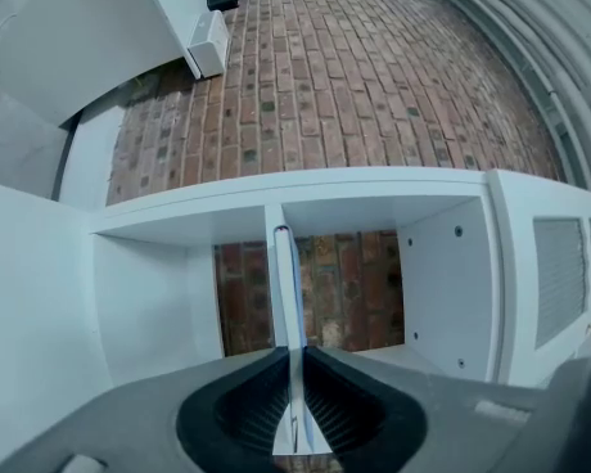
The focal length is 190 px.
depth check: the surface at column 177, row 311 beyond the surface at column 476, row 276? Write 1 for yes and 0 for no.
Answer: 1
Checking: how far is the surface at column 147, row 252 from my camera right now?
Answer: 28.3 cm
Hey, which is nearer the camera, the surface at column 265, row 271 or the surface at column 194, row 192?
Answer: the surface at column 194, row 192
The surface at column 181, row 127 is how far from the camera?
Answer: 55.8 cm
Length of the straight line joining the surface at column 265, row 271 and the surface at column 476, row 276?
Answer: 41.7 cm
